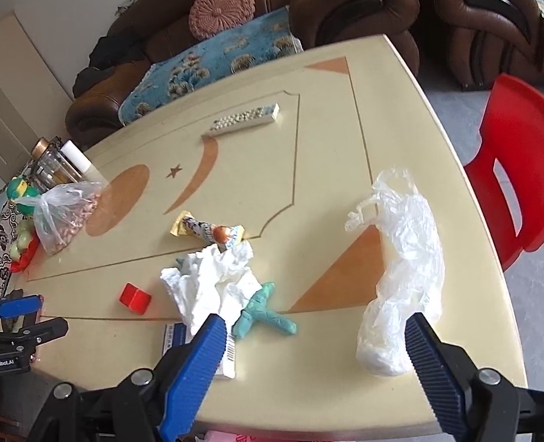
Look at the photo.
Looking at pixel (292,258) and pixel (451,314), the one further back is pixel (292,258).
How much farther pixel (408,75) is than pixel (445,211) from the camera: 7 inches.
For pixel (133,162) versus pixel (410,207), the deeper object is pixel (133,162).
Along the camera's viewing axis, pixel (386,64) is 20 inches out.
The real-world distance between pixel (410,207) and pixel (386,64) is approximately 17 inches.
